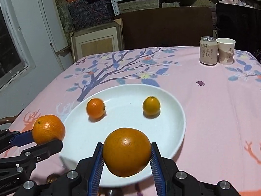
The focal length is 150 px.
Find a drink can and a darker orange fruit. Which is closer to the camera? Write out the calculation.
Drink can: pixel (207, 50), depth ≈ 41.6 cm
Darker orange fruit: pixel (126, 151), depth ≈ 10.2 cm
Compare the depths: 10.2 < 41.6
Closer: darker orange fruit
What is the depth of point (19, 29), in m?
1.002
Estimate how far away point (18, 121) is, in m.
0.417
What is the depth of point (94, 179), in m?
0.078
